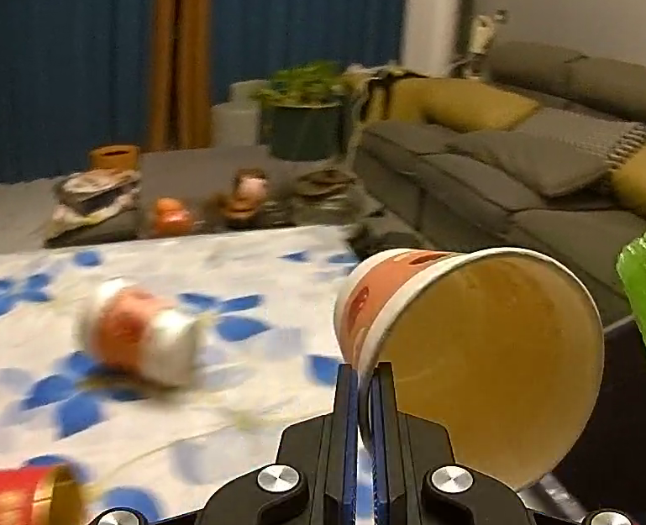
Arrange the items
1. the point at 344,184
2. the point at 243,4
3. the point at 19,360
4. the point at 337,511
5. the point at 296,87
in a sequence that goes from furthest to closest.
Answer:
1. the point at 243,4
2. the point at 296,87
3. the point at 344,184
4. the point at 19,360
5. the point at 337,511

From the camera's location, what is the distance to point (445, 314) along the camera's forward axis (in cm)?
15.6

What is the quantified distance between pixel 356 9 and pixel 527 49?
121.8 centimetres

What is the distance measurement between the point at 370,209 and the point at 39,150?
2.43m

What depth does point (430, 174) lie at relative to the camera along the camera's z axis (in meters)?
2.00

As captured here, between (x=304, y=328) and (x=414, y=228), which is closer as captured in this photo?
(x=304, y=328)

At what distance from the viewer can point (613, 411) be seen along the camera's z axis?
1.300 ft

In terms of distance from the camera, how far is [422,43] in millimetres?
3052

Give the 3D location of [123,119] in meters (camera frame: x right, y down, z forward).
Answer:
(-1.246, -0.873, 2.929)

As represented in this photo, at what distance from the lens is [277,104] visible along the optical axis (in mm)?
1308

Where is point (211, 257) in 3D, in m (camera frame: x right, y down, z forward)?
(-0.126, -0.006, 0.569)

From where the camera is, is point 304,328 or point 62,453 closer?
point 62,453

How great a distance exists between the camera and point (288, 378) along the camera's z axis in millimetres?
385

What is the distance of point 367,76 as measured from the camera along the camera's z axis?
2.67 meters

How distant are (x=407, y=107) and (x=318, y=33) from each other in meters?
0.89

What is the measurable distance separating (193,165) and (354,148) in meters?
1.15

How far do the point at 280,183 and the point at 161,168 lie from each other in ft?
2.10

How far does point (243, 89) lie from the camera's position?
304.9 cm

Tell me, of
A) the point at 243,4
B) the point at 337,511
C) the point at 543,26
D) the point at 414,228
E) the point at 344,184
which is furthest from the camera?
the point at 243,4

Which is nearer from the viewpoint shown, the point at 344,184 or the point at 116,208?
the point at 344,184

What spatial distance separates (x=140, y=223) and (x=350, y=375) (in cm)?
115.4

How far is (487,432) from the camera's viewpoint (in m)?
0.14

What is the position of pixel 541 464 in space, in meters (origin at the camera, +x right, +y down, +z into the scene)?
(0.062, 0.059, 0.131)
